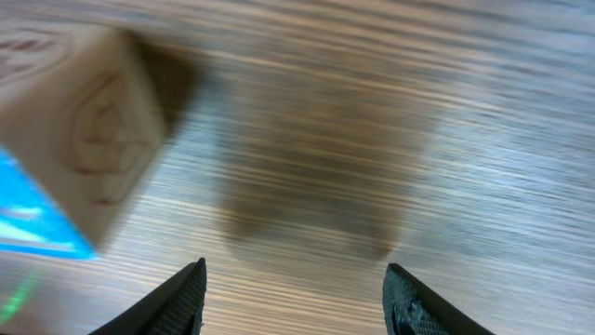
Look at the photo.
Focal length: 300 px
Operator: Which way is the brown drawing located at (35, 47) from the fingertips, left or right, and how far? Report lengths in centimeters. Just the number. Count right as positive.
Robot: -4.1
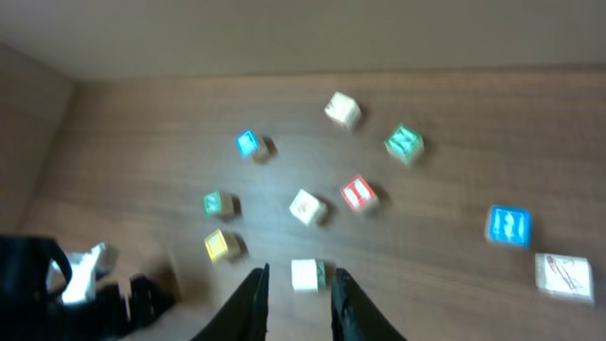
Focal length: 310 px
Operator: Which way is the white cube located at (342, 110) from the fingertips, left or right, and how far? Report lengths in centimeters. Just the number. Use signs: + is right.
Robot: +5.1
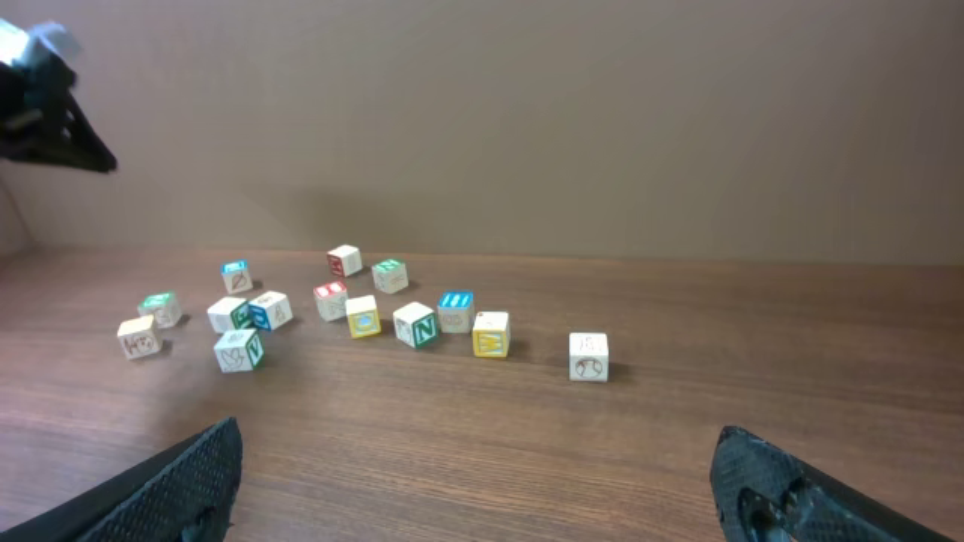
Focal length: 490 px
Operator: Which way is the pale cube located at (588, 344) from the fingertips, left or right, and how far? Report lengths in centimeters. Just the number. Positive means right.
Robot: +8.8
